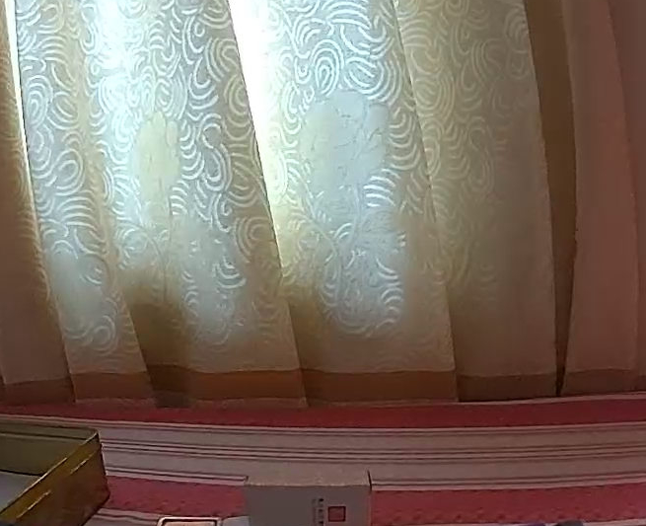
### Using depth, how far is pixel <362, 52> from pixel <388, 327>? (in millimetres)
259 millimetres

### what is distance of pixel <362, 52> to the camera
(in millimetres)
528 millimetres

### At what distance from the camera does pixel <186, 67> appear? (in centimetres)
54.1 centimetres

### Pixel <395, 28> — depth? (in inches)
20.8 inches

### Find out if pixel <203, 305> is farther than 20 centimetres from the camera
yes

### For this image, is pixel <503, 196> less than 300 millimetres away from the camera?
no

